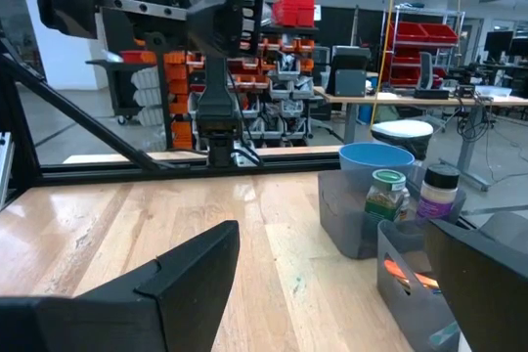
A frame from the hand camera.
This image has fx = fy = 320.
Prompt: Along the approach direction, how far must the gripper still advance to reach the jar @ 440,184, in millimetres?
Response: 308 mm

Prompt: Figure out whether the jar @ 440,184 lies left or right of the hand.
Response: right

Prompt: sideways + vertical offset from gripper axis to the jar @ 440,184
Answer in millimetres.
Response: right 183 mm / down 106 mm

